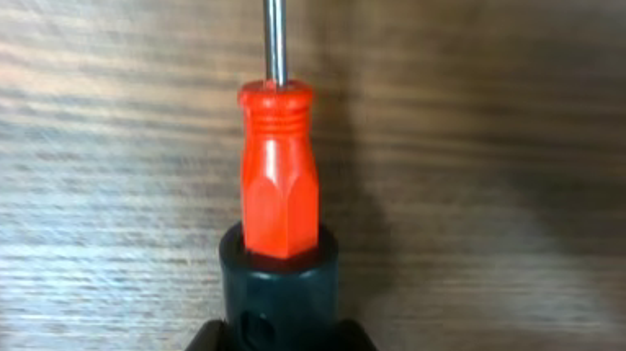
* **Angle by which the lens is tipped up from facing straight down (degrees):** 23
